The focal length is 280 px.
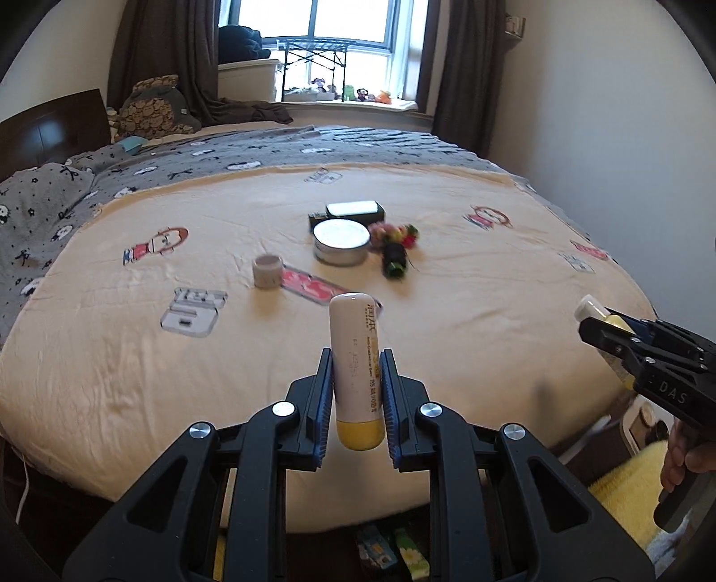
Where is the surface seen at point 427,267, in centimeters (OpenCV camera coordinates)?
(8.6, -2.6, 33.6)

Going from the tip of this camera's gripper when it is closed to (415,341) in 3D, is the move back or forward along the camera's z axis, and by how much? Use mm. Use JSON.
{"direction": "forward", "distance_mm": 114}

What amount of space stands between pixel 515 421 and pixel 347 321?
7.78 inches

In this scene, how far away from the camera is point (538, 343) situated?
24.8 cm

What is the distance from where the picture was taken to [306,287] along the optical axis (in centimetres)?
28.9

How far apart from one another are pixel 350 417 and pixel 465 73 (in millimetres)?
1974

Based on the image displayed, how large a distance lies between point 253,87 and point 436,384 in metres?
1.845

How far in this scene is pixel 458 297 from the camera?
29.7 cm

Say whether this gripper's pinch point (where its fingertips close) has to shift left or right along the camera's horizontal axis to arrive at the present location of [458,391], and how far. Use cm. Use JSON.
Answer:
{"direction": "right", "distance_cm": 8.3}

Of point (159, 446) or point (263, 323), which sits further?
point (263, 323)

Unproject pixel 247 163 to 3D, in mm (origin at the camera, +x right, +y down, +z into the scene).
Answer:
(-294, -330, 635)

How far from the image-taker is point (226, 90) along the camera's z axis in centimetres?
122.4

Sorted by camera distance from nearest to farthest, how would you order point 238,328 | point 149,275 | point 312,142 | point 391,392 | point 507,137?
point 391,392
point 238,328
point 149,275
point 312,142
point 507,137

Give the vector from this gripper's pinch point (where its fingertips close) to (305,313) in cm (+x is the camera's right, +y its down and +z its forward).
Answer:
(-5.1, -1.1, 13.0)

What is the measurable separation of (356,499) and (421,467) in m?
0.123

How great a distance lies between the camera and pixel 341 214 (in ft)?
1.200

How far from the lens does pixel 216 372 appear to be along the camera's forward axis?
0.200 metres

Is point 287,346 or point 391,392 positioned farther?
point 287,346

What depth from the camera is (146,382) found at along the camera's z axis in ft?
0.586

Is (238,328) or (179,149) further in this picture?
(179,149)

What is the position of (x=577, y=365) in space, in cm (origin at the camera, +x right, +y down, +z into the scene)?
(24.7, 8.7, 22.9)

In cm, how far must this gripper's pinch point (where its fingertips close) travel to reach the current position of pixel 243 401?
11.6

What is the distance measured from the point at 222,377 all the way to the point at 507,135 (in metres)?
2.073

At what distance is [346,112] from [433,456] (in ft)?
6.083

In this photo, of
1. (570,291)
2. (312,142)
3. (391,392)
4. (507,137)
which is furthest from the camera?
(507,137)

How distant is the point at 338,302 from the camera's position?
4.50 inches

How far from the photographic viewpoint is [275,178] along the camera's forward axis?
548 millimetres
